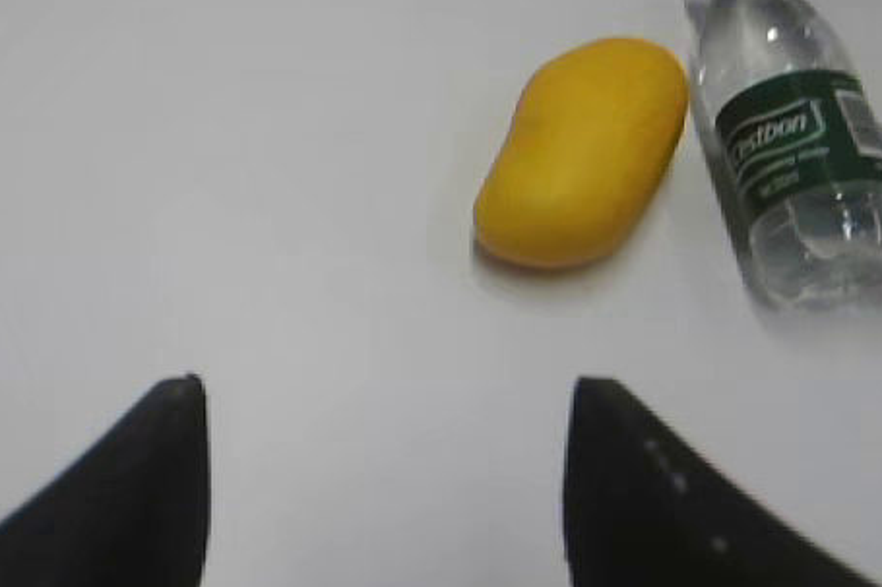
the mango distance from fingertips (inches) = 10.4
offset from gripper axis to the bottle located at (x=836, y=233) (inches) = 6.5 right / 2.5 down
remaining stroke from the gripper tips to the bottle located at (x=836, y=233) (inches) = 8.7
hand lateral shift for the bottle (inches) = 6.5 right
